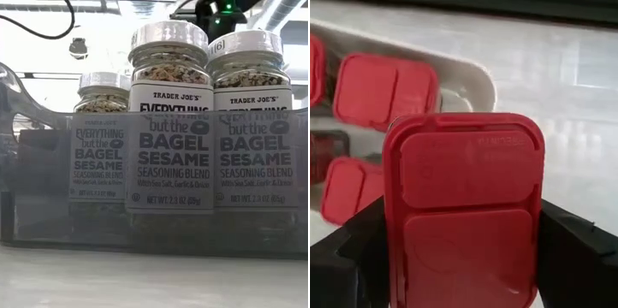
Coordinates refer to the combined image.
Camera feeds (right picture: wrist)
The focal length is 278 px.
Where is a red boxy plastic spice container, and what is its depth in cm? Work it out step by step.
Position in the image: (461, 205)
Opposite edges: (384, 210), (539, 210)
Size in pixels = 539 - 384 = 155 px
True size ≈ 4.6 cm
Distance = focal length · true size / size in pixels = 278 · 4.6 / 155 = 8.3 cm
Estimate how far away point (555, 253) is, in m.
0.077
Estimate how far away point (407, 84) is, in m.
0.178
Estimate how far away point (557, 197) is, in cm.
25.8
